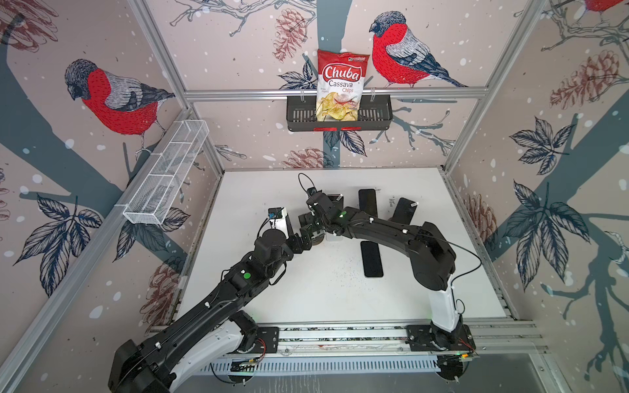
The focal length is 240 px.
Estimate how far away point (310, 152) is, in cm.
121.1
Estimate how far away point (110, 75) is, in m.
0.653
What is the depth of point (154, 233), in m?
0.808
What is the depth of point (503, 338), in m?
0.764
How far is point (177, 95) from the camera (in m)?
0.927
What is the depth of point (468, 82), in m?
0.930
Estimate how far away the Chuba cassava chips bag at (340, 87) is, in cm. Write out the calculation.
Edges: (337, 122), (343, 52)
Actual size ~ 24.1 cm
Size in the image = sqrt((343 - 337)**2 + (122 - 52)**2) = 70 px
Distance from the camera = focal length * actual size / size in the image = 240 * 24.1 / 70 = 82.6 cm
